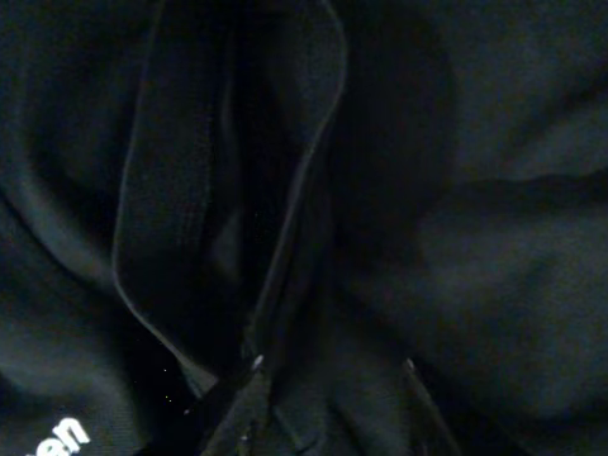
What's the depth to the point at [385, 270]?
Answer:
139 millimetres
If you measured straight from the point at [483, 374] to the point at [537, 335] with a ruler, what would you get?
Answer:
21 millimetres
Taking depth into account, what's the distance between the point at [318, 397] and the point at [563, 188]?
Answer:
104 millimetres
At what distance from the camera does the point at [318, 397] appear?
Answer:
133 millimetres
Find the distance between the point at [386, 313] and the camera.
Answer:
137 millimetres
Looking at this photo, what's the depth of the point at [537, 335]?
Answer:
126 millimetres
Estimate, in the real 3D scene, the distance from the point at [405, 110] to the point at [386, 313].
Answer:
71 millimetres
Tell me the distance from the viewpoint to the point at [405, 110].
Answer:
142 millimetres
